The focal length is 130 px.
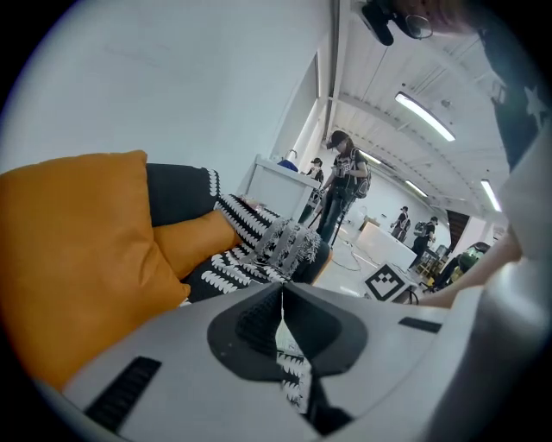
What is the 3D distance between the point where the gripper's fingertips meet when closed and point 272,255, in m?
0.434

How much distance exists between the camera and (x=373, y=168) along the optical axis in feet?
12.413

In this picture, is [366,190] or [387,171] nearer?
[366,190]

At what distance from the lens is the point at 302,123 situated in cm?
205.5

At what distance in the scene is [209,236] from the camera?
0.418 meters

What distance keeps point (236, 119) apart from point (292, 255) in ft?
2.298

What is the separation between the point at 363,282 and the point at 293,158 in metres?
1.471

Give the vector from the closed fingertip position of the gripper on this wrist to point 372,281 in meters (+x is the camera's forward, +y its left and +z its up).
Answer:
(0.081, -0.159, -0.055)

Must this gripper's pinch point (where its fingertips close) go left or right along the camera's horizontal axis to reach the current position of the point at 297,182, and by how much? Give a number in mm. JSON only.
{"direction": "right", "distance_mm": 127}

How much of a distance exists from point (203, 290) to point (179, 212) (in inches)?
10.17

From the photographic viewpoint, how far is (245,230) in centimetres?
53.6

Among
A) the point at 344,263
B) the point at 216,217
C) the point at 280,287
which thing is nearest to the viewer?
the point at 280,287

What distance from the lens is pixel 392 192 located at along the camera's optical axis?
3.724 metres

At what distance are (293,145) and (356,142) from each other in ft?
8.666

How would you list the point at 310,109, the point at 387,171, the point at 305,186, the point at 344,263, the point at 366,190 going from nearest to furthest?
the point at 305,186 < the point at 366,190 < the point at 344,263 < the point at 310,109 < the point at 387,171

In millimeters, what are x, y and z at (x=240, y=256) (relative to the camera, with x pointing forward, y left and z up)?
(507, 153, -146)

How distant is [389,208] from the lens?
3.871m

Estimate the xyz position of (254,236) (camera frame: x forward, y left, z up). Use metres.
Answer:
(0.529, 0.096, -0.064)

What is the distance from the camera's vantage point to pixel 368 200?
4.068 meters

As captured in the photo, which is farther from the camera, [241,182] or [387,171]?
[387,171]

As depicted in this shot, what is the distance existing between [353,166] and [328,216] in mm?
635

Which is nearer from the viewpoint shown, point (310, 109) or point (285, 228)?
point (285, 228)

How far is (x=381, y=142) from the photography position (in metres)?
2.771

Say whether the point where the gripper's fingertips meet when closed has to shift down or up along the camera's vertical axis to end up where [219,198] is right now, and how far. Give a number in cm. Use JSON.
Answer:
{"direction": "up", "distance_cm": 15.4}

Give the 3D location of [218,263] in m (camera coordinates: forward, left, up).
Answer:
(0.428, 0.211, -0.153)

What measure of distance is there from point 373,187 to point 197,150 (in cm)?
510.8

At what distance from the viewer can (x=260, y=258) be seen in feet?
1.772
